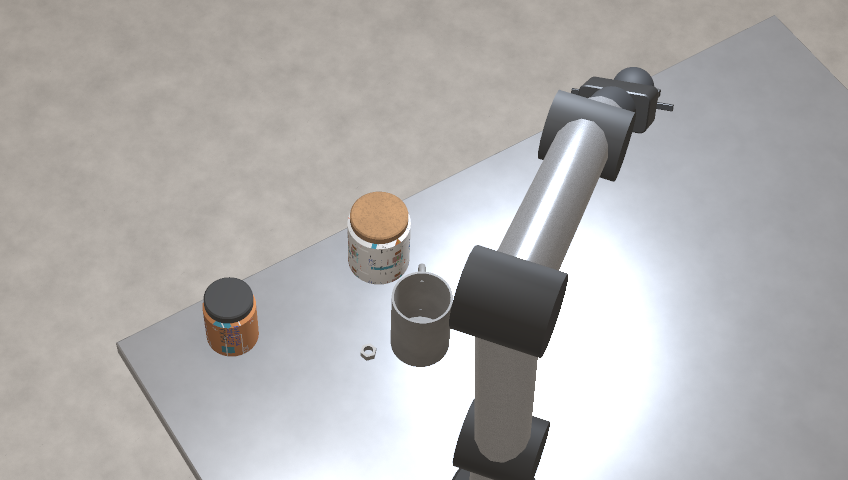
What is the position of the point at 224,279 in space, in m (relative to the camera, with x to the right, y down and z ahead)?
(-0.262, 0.052, 2.263)

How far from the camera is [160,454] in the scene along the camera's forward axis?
9.648 feet

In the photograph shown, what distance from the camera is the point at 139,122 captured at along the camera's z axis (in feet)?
10.96

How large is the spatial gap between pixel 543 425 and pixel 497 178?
1.811 ft

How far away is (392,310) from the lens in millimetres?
2249

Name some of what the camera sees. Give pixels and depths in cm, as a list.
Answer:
- mug (420, 305): 232.8 cm

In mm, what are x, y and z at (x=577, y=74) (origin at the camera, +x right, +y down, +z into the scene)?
(307, -331, 3440)

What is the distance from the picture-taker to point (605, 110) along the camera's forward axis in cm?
201.0

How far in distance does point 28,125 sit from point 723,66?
1411 mm

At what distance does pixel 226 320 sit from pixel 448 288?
292 millimetres

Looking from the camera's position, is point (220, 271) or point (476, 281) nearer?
point (476, 281)

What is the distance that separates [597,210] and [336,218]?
2.842 ft

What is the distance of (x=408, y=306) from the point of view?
7.619 ft

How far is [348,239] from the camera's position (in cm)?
234.3

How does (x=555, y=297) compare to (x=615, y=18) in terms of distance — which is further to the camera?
(x=615, y=18)

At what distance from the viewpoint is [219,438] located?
224.3 cm

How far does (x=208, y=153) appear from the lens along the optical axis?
10.838 ft

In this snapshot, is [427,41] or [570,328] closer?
[570,328]
